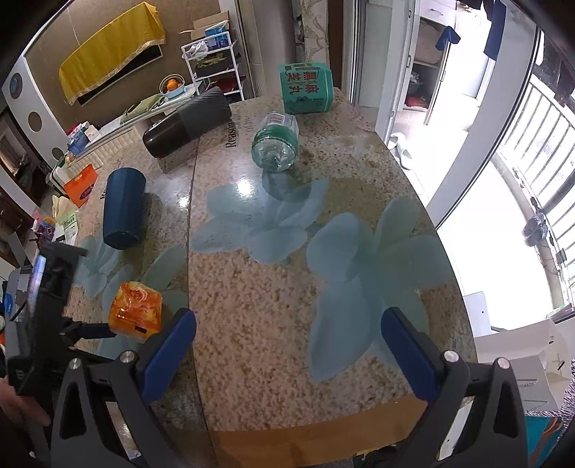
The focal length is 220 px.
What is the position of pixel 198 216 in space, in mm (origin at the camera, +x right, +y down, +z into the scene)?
(-128, -41, 289)

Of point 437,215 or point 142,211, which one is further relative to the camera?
point 437,215

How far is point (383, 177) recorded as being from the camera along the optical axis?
293 mm

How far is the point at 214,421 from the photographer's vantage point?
172 mm

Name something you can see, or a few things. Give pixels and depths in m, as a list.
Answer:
- tabletop [270, 324]: 0.219 m

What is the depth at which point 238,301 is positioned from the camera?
0.23 meters

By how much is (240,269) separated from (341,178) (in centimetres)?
18.4

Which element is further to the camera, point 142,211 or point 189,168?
point 189,168

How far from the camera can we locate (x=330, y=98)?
32.3 cm

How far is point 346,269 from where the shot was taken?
0.24 m

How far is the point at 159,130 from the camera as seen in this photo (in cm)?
31.3

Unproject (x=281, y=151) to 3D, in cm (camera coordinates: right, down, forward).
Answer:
(-1.2, -12.3, 27.0)

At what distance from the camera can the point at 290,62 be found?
112.5cm

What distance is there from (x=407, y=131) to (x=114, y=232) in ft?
6.39

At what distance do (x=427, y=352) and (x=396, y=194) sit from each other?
25.6cm

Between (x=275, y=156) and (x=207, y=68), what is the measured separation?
1417mm

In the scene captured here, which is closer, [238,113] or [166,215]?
[166,215]

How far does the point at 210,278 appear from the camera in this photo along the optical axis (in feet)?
0.81
